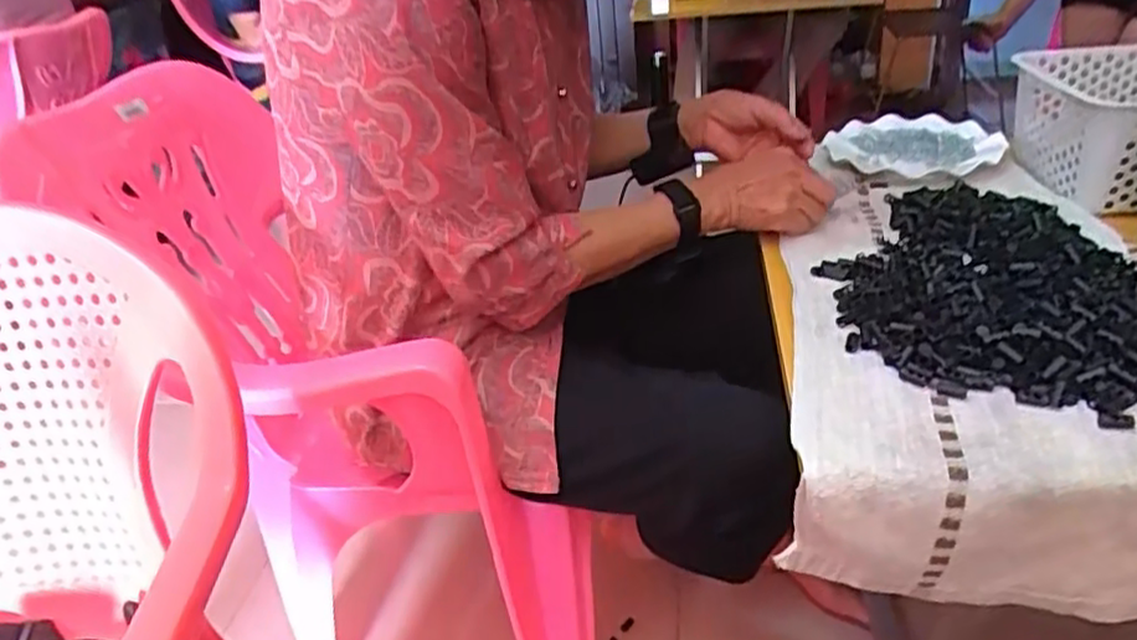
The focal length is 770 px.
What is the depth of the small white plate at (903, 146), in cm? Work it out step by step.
Edges: (821, 145), (1008, 145)
Actual size ≈ 22.7 cm
Size in pixels = 1008 - 821 = 187 px
Distance = focal length × actual size / size in pixels = 770 × 22.7 / 187 = 93.5 cm
